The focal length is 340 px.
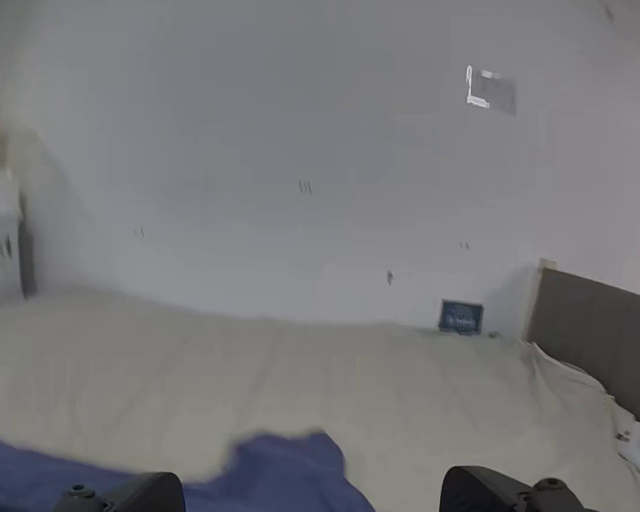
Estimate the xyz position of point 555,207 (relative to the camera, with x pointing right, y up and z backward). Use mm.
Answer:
(965, 241, -1196)

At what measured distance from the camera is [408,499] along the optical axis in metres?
0.369

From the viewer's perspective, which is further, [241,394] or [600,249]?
[600,249]

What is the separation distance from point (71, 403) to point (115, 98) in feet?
4.038

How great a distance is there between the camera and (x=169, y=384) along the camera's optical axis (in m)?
0.608

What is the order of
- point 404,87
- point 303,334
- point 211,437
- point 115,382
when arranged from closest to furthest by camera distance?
point 211,437, point 115,382, point 303,334, point 404,87

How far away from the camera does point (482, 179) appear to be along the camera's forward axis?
119.9 cm

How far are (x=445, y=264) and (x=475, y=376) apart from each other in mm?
531

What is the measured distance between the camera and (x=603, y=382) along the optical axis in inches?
25.98

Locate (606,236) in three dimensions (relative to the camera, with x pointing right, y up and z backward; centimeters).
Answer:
(128.7, 15.6, -118.5)

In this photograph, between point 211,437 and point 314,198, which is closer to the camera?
point 211,437

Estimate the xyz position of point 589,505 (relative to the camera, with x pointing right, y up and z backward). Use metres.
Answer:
(0.427, -0.357, -0.309)

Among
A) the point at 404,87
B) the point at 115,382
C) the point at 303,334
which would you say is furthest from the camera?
the point at 404,87

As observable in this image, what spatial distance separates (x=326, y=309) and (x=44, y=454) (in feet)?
3.338

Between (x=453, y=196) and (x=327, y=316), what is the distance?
654mm

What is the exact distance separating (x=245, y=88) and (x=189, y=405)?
1.098m

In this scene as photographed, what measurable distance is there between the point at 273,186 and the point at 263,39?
0.600m

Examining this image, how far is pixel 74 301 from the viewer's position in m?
1.053

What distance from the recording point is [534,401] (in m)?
0.640

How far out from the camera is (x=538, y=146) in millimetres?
1178

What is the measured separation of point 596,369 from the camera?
702 mm

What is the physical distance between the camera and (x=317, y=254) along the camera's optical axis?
123.0 cm
